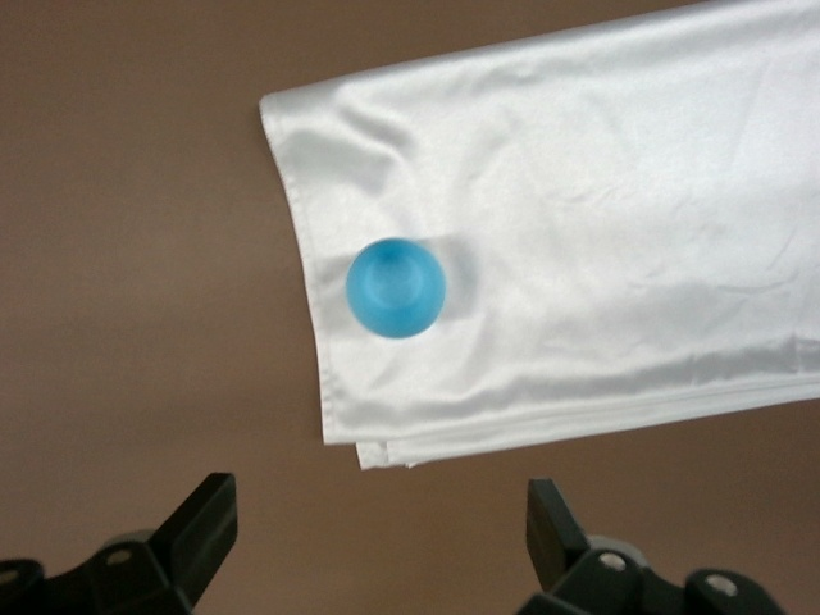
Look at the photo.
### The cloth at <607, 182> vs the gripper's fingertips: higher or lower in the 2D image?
higher

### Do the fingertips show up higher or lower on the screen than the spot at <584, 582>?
higher

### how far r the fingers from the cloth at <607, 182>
369 mm

